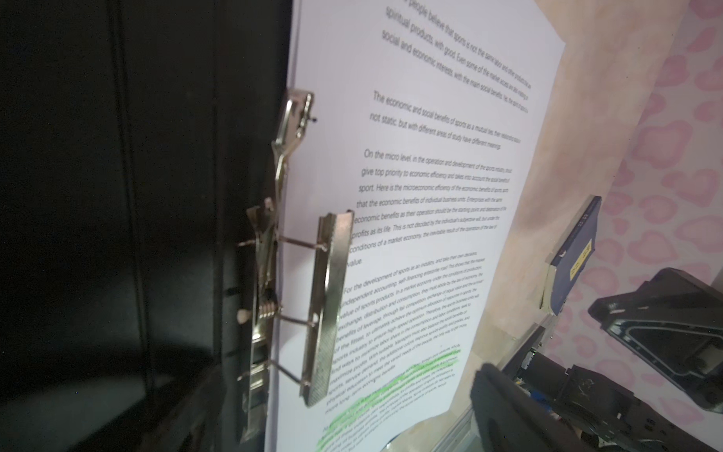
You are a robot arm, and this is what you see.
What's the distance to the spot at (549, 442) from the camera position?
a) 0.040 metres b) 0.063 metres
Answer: b
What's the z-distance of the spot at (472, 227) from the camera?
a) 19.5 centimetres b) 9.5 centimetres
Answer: a
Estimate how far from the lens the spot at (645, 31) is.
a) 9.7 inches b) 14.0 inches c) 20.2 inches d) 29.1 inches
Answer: b
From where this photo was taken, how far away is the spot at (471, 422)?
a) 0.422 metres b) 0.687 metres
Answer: a
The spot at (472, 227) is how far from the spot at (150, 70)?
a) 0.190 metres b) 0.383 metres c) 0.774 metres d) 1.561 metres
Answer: a
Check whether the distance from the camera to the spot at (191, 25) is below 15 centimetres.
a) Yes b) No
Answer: a
